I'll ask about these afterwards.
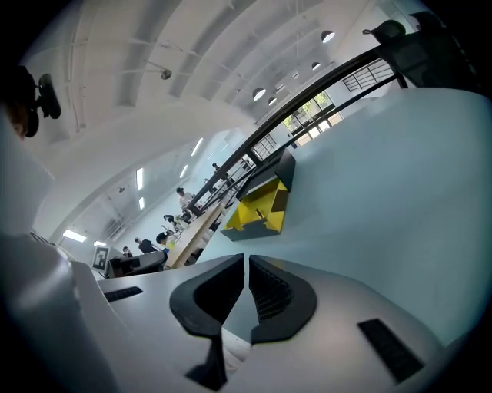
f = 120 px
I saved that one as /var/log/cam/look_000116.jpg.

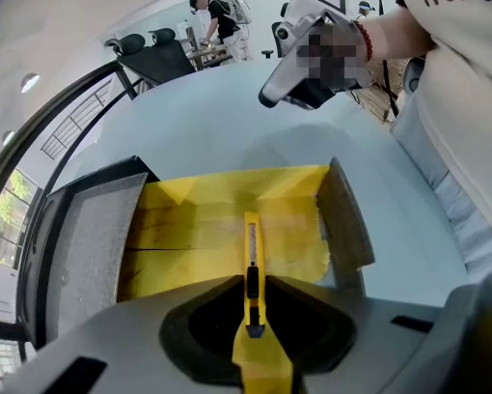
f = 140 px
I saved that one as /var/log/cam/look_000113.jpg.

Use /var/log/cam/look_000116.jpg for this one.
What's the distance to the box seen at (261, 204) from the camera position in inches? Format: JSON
{"result_in": 16.2}
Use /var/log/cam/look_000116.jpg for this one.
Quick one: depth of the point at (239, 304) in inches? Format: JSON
{"result_in": 6.6}
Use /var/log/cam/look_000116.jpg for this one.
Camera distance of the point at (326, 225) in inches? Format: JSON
{"result_in": 6.9}
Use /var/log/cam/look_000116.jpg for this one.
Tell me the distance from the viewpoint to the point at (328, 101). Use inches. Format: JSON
{"result_in": 186.8}
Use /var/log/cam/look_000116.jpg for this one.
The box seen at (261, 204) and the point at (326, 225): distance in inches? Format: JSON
{"result_in": 9.9}
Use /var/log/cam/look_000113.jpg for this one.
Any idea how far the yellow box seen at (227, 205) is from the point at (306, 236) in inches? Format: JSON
{"result_in": 3.2}
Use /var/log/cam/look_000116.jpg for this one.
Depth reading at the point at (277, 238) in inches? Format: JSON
{"result_in": 9.4}
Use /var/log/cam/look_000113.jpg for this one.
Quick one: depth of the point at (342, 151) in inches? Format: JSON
{"result_in": 7.0}
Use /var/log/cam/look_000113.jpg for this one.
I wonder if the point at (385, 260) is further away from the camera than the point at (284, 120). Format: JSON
{"result": false}
